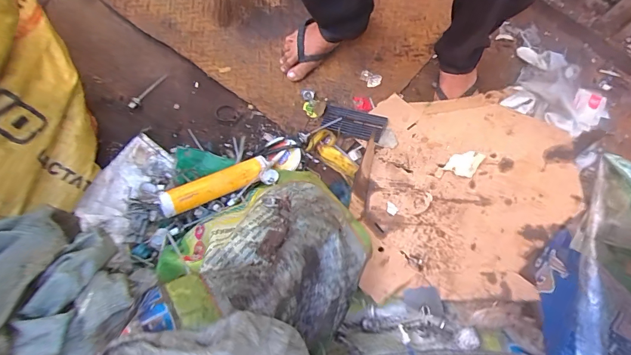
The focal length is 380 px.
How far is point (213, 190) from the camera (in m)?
0.741
